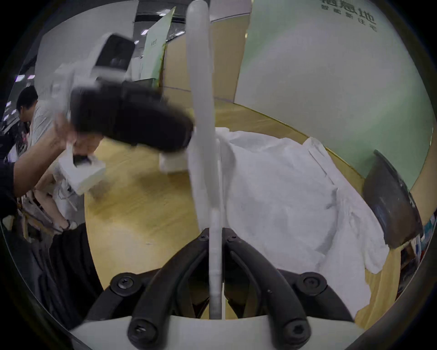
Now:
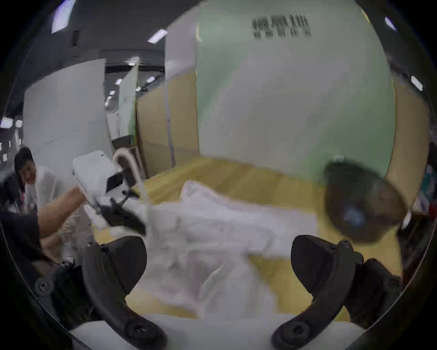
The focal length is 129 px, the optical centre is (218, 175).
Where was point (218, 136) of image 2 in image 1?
[261, 87]
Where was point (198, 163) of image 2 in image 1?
[232, 108]
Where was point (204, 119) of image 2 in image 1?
[248, 67]
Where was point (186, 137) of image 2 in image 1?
[220, 83]
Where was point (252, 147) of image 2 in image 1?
[298, 108]
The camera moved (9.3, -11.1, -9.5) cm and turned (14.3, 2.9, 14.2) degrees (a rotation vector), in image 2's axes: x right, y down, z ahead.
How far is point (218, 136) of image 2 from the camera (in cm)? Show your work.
In image 1: (261, 87)
Lens distortion: too large to triangulate
Depth by eye: about 77.1 cm
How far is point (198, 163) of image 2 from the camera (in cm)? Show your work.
In image 1: (232, 108)
Lens distortion: too large to triangulate
Depth by eye: about 75.6 cm
